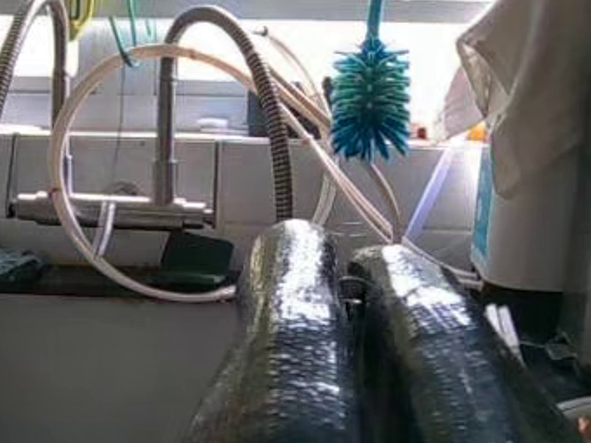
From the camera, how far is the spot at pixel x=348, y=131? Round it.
52 cm
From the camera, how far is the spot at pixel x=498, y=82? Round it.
57 cm
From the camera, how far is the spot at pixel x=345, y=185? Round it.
59 cm
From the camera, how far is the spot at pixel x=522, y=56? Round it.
53 cm
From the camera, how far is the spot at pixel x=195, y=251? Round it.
66 cm
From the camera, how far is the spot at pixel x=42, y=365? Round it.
64 cm
